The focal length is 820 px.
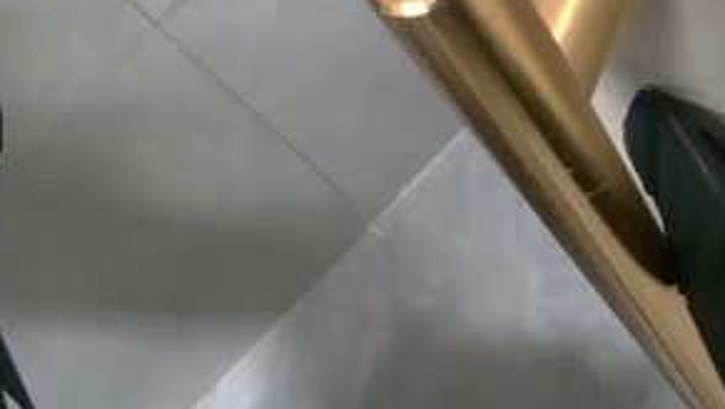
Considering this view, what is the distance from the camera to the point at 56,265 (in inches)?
28.17

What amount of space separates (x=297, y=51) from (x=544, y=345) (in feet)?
1.221

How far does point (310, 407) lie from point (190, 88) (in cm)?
43.4

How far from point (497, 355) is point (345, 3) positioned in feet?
1.266

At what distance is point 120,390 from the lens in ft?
2.854

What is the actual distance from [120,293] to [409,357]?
304mm

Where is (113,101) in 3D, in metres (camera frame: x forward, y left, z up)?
(0.621, 0.196, 0.081)

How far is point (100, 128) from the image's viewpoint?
0.635m

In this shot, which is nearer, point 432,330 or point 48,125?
point 48,125

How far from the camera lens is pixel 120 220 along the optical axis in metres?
0.714

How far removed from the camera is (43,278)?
71.8 centimetres

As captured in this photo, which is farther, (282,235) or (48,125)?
(282,235)

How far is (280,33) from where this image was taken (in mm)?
654

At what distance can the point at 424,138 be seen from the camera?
2.706 feet

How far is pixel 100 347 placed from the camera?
0.814 meters

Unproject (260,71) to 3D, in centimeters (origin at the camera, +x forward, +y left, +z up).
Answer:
(67.0, 8.5, 11.1)

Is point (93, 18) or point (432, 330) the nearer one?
point (93, 18)
